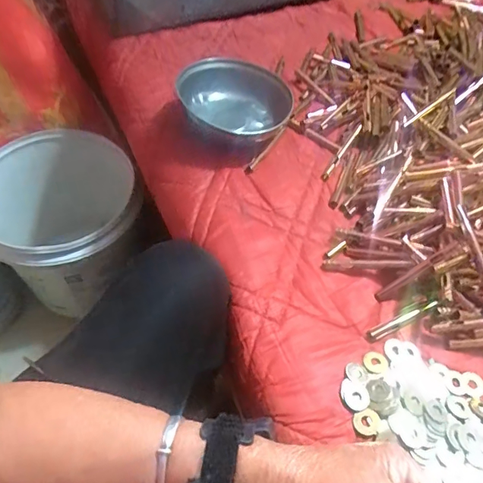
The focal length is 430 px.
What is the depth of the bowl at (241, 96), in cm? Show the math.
Edge pixels: (178, 98), (293, 98)
Actual size ~ 14.3 cm
Apparent size = 293 - 178 = 115 px
Depth = focal length * actual size / apparent size = 430 * 14.3 / 115 = 53.5 cm
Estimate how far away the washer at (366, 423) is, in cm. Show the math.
Edge pixels: (367, 408), (367, 437)
Actual size ~ 2.4 cm
Apparent size = 437 - 408 = 29 px
Depth = focal length * actual size / apparent size = 430 * 2.4 / 29 = 35.6 cm
